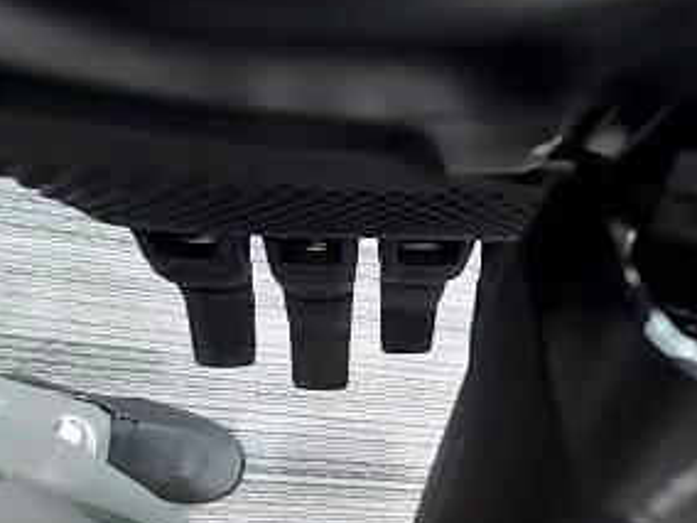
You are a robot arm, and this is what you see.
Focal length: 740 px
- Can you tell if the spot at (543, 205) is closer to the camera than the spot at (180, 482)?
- yes
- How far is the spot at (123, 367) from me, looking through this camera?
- about 57.8 cm
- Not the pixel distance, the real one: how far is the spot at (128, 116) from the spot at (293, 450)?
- about 56.1 cm
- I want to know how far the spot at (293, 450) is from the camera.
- about 60.0 cm
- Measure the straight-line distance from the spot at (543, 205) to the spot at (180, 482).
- about 54.7 cm
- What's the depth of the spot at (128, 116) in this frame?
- about 6.4 cm
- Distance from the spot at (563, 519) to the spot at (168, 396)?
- about 55.4 cm
